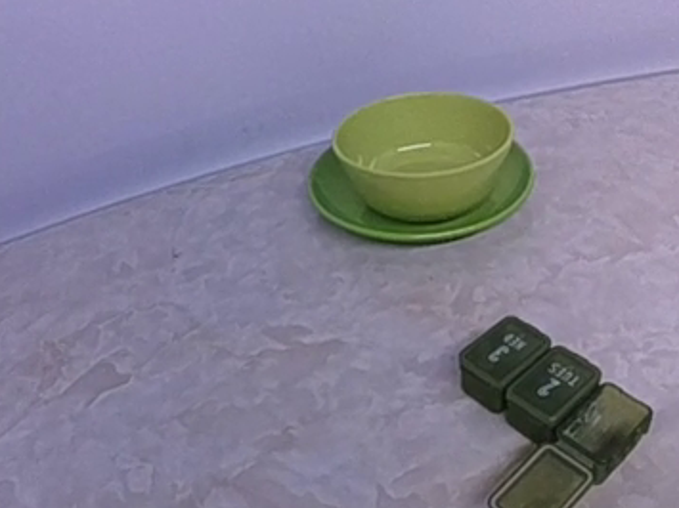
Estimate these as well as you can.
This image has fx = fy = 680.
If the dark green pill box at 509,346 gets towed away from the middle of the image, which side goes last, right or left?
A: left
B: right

A

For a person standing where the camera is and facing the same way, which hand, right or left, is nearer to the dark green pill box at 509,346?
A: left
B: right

B

